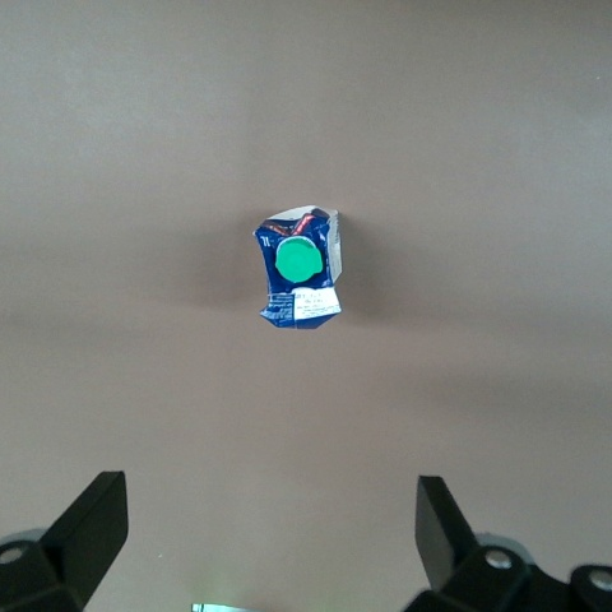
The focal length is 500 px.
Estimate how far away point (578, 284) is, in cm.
55.1
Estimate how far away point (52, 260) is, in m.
0.577
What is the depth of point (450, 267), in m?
0.554
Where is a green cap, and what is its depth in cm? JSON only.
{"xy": [298, 260], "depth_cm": 36.7}
